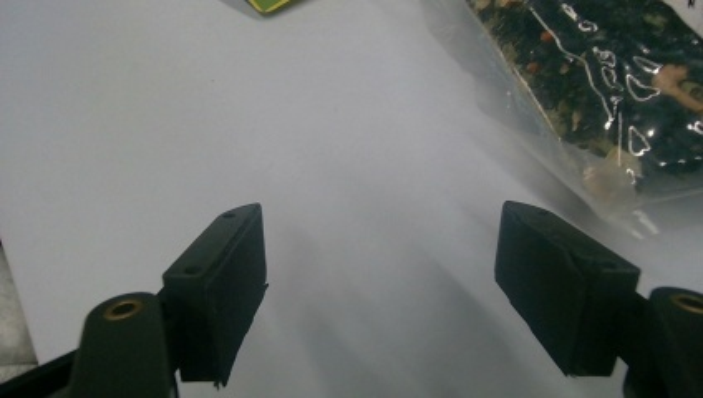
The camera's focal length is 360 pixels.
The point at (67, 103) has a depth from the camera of 184 mm.
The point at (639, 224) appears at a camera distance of 123 mm.
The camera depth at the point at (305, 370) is 109 mm.
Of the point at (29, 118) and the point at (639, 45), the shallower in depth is the point at (639, 45).
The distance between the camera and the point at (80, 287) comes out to 129 mm.
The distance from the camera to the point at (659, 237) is 122 mm.
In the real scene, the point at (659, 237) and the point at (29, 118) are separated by 279 mm, point to point.
